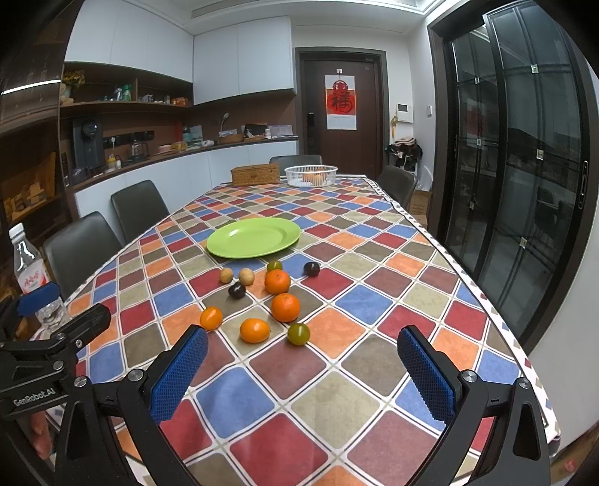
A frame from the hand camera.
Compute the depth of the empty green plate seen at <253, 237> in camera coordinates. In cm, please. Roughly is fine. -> roughly 54 cm
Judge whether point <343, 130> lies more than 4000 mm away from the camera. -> no
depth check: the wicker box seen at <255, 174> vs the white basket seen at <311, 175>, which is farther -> the wicker box
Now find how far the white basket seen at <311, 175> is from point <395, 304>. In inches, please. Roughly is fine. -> roughly 31 in
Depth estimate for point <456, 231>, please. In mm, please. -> roughly 1704 mm
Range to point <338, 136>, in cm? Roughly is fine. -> roughly 233 cm
